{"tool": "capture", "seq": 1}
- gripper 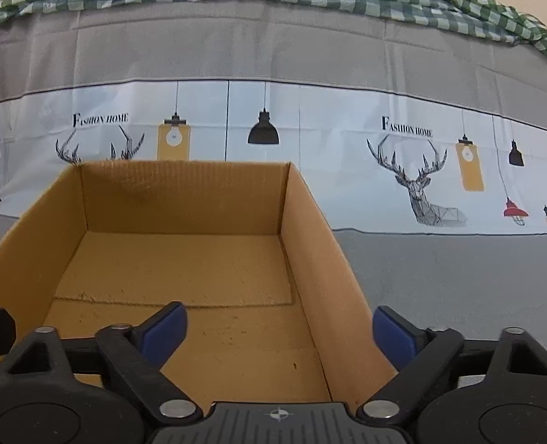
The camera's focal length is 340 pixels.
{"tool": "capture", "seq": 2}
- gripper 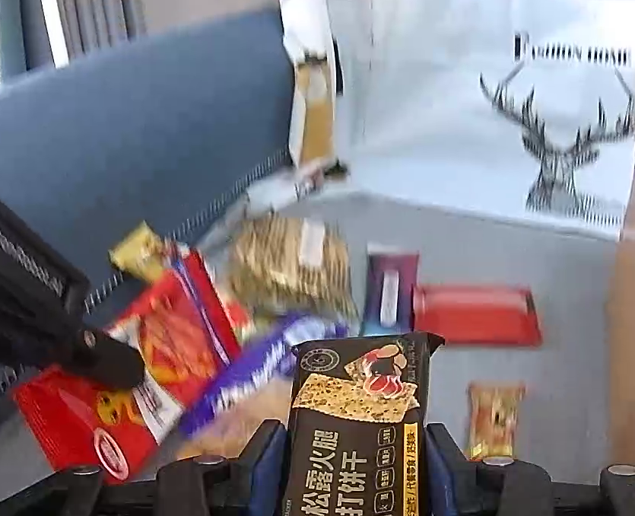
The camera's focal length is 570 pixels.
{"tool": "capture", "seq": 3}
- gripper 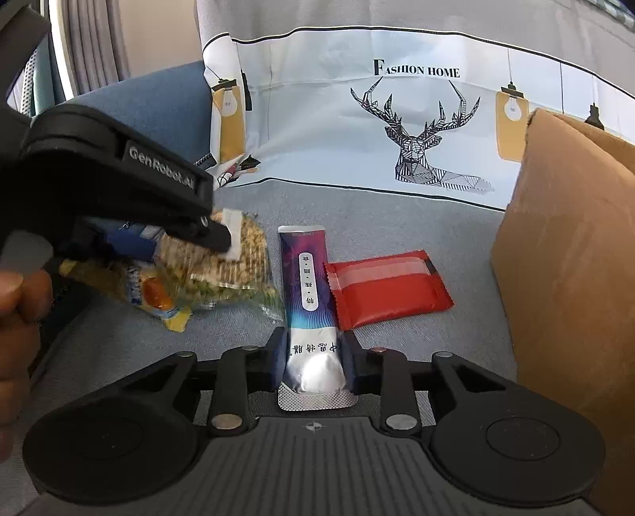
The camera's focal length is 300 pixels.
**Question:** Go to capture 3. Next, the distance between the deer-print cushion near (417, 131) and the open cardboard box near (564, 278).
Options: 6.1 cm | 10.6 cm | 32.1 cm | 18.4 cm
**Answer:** 32.1 cm

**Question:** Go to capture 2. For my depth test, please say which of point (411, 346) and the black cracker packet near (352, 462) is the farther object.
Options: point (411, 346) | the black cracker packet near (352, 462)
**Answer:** point (411, 346)

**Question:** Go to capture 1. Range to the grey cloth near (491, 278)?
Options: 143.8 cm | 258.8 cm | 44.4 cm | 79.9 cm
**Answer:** 44.4 cm

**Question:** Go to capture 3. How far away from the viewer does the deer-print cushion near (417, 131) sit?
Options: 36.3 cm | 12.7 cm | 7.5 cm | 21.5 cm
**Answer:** 36.3 cm

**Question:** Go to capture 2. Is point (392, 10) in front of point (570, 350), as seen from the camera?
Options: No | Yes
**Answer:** No

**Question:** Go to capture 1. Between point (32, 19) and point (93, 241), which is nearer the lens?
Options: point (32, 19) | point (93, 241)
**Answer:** point (93, 241)

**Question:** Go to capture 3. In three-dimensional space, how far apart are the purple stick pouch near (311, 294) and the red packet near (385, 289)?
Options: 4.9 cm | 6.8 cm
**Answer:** 4.9 cm

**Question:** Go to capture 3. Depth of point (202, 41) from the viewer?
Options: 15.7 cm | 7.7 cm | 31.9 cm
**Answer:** 31.9 cm

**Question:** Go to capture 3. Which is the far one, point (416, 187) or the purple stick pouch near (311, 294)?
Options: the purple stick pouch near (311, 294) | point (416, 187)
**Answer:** point (416, 187)

